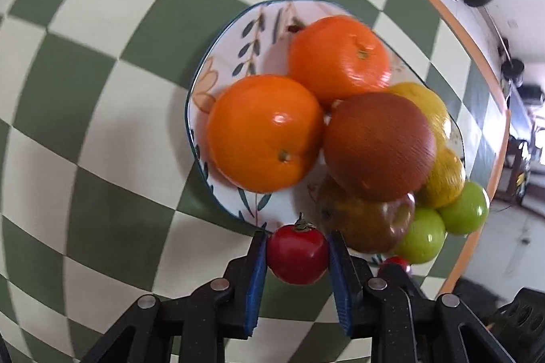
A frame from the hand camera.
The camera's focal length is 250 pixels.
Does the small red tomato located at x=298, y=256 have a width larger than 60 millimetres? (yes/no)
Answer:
no
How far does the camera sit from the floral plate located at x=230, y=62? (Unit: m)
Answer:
0.131 metres
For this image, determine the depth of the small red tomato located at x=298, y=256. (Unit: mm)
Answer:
113 millimetres
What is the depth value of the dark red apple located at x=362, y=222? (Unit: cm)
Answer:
13.9 centimetres
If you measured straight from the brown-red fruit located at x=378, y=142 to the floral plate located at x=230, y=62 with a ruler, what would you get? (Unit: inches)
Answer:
3.8 inches
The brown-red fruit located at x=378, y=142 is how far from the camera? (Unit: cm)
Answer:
9.6 centimetres
